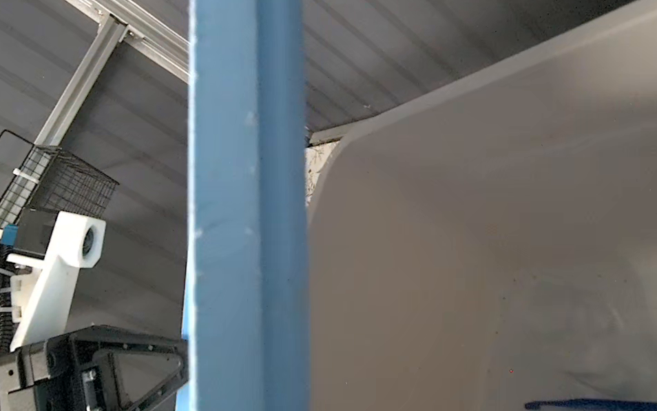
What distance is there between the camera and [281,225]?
0.060m

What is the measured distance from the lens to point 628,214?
27.5 centimetres

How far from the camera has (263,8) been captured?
61mm

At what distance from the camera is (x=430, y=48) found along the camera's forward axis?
0.533m

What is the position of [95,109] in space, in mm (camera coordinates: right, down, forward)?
(-374, -144, 692)

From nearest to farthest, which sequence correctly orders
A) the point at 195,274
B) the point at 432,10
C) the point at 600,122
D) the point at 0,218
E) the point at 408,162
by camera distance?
1. the point at 195,274
2. the point at 600,122
3. the point at 408,162
4. the point at 432,10
5. the point at 0,218

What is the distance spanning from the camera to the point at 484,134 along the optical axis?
26.8 centimetres

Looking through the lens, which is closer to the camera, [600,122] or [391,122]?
[600,122]

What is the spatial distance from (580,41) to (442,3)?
289 millimetres

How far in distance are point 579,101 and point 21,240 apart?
0.315m

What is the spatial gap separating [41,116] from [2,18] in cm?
14.5

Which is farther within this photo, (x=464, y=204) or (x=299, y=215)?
(x=464, y=204)

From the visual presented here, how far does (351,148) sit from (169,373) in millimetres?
183

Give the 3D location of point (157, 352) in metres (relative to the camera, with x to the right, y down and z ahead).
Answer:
(-0.107, 0.085, 0.279)

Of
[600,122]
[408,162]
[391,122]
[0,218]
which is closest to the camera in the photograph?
[600,122]

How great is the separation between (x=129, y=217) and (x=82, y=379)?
1.662 ft

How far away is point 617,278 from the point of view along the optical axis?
324mm

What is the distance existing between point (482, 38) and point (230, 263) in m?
0.489

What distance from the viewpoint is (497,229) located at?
1.131ft

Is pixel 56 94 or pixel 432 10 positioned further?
pixel 56 94

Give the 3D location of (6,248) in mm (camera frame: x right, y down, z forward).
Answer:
(-211, 27, 278)

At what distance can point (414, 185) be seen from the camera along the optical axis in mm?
339

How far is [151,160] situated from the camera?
0.743 meters
